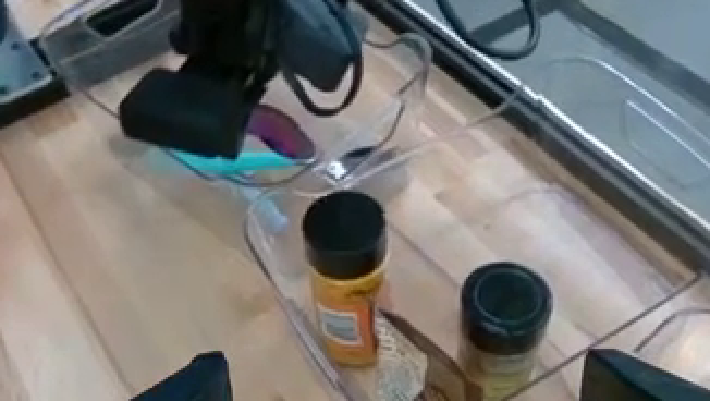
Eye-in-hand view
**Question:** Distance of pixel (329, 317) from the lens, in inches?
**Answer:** Estimated at 16.0 in.

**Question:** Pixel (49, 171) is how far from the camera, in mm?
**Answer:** Roughly 575 mm from the viewpoint.

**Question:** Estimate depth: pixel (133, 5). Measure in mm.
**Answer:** It's about 690 mm away.

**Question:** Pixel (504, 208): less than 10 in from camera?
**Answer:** no

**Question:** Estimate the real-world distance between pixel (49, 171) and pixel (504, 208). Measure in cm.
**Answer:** Approximately 36.0 cm.

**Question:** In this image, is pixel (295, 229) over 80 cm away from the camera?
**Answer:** no

